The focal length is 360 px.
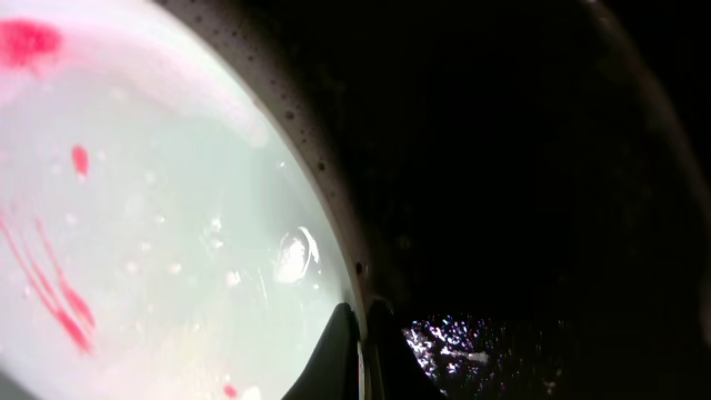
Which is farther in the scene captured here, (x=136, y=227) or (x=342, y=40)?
(x=136, y=227)

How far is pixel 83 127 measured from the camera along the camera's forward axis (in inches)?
4.17

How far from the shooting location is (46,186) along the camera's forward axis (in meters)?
0.115

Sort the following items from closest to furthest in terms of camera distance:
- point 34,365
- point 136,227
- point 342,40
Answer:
1. point 342,40
2. point 136,227
3. point 34,365

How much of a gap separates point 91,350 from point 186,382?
40 mm

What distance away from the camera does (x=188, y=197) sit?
0.104 m

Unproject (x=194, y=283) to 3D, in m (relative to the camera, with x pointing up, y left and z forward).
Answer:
(-0.027, 0.049, 0.112)

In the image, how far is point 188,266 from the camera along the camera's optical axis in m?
0.110

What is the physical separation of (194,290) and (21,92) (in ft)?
0.260

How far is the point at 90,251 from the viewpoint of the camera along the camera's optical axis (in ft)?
0.388

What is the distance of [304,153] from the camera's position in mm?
94

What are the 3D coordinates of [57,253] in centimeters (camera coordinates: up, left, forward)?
(-1.9, 10.1, 12.3)

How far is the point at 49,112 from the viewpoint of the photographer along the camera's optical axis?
0.107m

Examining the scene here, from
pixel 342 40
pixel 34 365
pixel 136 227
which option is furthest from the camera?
pixel 34 365

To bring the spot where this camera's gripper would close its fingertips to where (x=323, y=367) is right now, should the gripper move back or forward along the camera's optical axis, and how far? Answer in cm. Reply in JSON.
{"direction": "back", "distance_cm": 3.2}

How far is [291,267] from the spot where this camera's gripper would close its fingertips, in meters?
0.024

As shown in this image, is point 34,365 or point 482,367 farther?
point 34,365

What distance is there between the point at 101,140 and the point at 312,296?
7.7cm

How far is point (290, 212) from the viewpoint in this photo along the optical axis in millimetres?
98

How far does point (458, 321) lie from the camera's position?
0.306ft

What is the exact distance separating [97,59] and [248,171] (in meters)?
0.053

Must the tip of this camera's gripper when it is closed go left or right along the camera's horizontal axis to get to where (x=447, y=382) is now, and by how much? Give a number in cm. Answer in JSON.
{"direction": "right", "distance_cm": 2.7}

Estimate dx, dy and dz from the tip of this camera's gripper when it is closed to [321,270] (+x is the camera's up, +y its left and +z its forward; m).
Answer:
(0.015, 0.008, 0.005)

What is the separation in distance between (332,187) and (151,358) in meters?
0.094

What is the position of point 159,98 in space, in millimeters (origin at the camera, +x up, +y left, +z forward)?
(27, 53, 98)

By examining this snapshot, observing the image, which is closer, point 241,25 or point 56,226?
point 241,25
